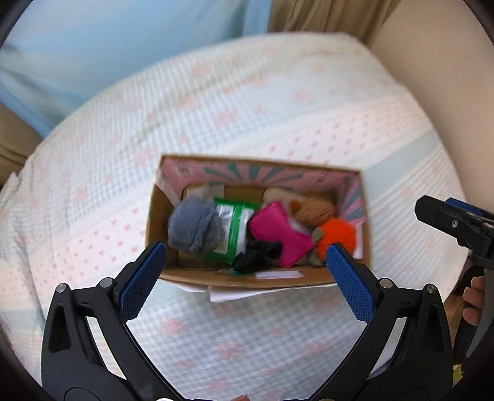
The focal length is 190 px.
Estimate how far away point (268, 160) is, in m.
0.266
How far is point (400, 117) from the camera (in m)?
0.428
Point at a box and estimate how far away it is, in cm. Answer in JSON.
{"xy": [246, 180], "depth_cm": 31.9}
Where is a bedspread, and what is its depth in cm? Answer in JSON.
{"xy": [307, 98], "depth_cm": 42.5}
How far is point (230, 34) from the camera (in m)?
0.618
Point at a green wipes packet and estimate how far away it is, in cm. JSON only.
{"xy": [235, 215], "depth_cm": 29.5}
